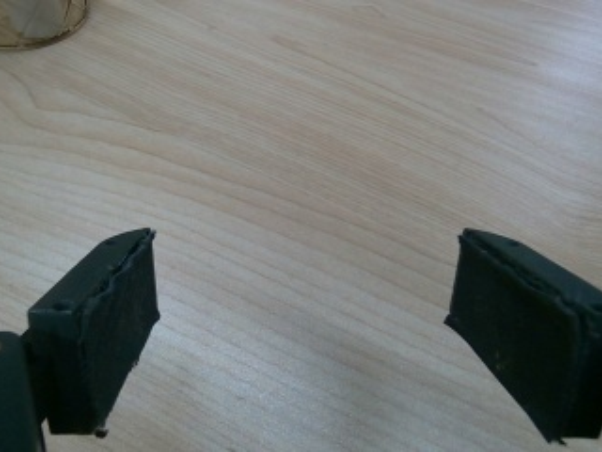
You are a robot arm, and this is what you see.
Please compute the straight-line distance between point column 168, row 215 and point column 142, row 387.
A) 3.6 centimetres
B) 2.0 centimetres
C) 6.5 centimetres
C) 6.5 centimetres
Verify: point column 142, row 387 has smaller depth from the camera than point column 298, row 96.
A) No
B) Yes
B) Yes
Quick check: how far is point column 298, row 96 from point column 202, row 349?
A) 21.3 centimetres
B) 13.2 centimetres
B) 13.2 centimetres
